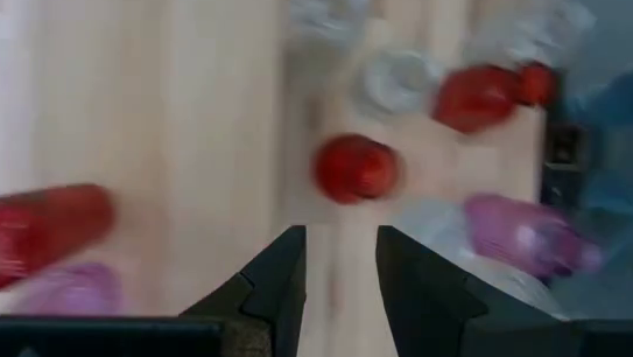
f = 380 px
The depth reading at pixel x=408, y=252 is 8.5 cm.
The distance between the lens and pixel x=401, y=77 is 28.7 cm.
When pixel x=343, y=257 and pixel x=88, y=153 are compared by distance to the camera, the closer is pixel x=88, y=153.
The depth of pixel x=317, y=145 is 37.6 cm.
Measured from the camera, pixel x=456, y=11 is 38.9 cm away.
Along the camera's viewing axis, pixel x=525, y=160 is 40.9 cm out.
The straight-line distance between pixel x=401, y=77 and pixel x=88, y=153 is 25.8 cm.
